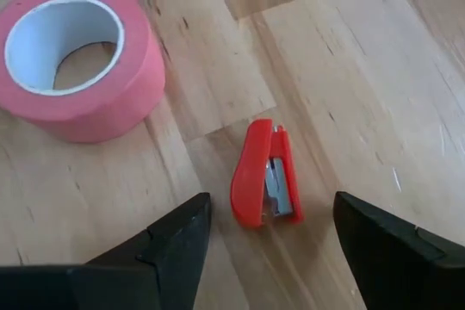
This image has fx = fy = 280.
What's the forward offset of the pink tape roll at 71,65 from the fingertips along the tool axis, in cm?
4.0 centimeters.
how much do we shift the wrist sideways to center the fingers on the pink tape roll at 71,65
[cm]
Left by 9.4 centimeters.
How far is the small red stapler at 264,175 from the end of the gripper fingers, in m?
0.012 meters.
